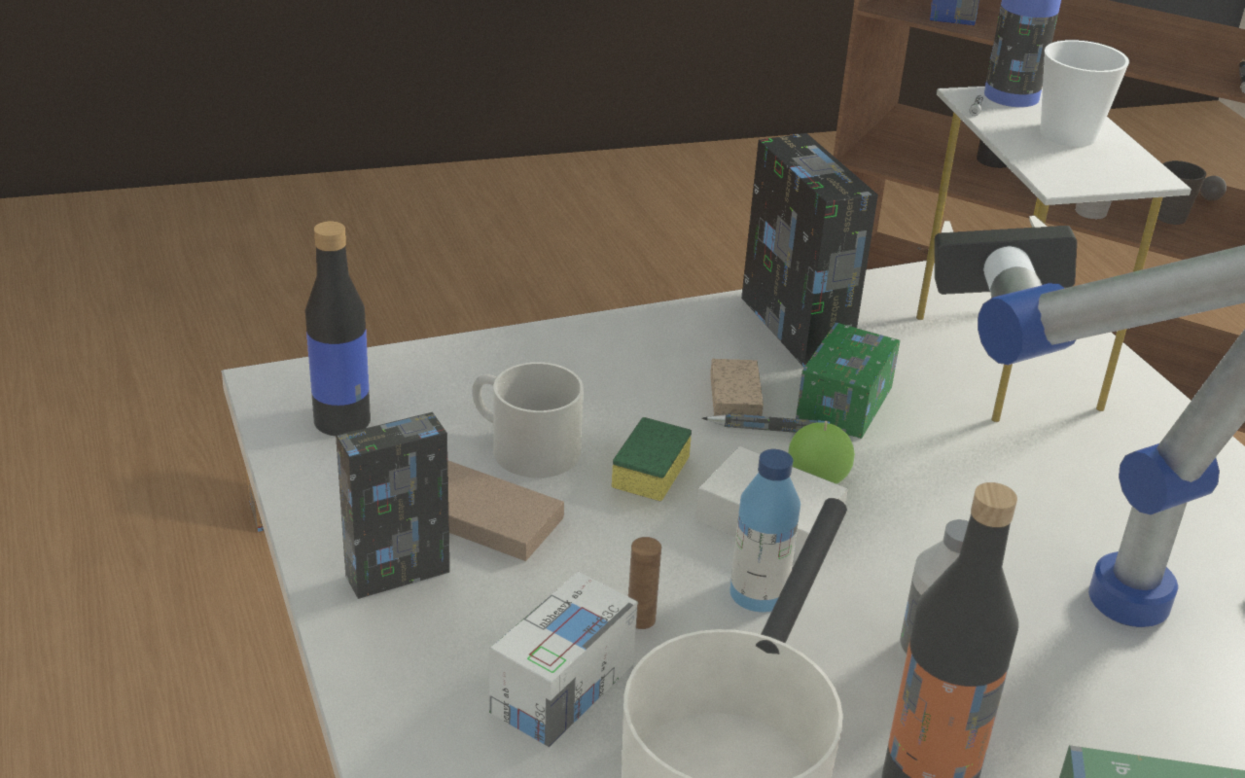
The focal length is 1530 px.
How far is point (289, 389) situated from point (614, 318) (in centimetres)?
39.7

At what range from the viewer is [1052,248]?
4.589 feet

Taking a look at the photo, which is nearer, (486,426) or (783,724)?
(783,724)

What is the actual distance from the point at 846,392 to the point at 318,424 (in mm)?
560

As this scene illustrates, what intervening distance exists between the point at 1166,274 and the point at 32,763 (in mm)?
1895

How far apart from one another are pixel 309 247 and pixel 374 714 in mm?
2595

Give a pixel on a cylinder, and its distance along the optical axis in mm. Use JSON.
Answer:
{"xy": [645, 579], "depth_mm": 1357}

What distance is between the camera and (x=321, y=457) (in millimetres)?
1581

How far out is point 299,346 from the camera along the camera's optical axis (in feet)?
11.088

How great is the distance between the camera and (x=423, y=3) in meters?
3.904

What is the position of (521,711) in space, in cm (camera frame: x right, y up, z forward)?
(-8.3, -26.7, 126.8)

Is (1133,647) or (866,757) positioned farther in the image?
(1133,647)

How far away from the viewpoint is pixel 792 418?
165.5 cm

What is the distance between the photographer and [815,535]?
1331 mm

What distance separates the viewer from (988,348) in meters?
1.309

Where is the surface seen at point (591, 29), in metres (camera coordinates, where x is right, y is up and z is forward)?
(-0.081, 0.955, 4.073)

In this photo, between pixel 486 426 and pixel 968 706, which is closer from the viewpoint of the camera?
pixel 968 706

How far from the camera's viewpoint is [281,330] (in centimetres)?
343.2
